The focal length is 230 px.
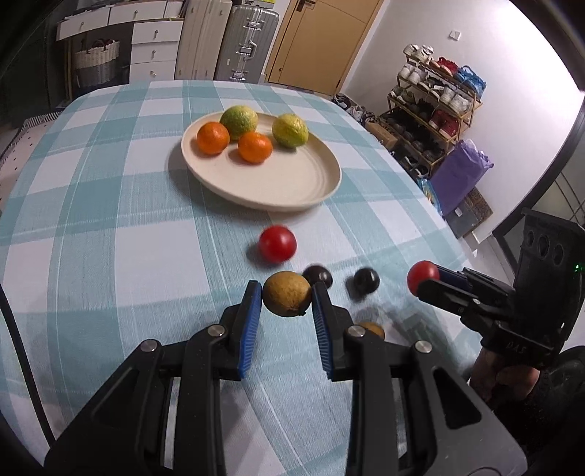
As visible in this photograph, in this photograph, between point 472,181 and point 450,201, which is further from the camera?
point 450,201

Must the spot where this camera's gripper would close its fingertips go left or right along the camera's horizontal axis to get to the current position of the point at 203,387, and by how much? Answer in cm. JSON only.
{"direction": "left", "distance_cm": 2.3}

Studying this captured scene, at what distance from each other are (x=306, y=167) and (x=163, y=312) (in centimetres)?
27.4

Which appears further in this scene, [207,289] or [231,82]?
[231,82]

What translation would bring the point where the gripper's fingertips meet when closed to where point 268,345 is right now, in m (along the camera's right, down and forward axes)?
(-0.015, 0.061, 0.038)

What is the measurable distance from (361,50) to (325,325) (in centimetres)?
348.0

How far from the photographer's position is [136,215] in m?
0.20

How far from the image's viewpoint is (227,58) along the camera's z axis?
139.4cm

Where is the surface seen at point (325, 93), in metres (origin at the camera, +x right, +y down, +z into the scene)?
(0.546, -1.940, 2.768)

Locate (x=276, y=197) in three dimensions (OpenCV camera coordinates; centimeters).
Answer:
(-1.3, -3.8, 27.0)

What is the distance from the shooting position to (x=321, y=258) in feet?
0.79

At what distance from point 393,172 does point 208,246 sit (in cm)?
42.0

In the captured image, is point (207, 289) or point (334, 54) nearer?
point (207, 289)

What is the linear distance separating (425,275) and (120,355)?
0.799ft

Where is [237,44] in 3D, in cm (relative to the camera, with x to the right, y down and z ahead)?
(-39.4, -148.6, 131.4)

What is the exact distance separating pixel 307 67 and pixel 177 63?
68.58 inches

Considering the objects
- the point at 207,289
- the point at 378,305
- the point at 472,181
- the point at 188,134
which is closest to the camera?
the point at 207,289

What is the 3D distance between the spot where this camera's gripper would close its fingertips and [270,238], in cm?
7.8

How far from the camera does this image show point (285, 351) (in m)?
0.17

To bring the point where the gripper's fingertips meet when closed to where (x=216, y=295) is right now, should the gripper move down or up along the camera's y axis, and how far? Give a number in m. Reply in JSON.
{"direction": "down", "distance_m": 0.022}

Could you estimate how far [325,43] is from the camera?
210.6cm

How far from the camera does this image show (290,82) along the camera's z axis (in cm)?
246.5

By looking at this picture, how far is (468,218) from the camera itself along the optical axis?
139.4 cm

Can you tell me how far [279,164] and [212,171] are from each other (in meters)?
0.10

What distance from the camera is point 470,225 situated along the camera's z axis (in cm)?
139.0

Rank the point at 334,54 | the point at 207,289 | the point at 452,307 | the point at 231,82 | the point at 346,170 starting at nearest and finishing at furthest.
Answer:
the point at 452,307
the point at 207,289
the point at 346,170
the point at 231,82
the point at 334,54

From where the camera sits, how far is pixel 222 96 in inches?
17.05
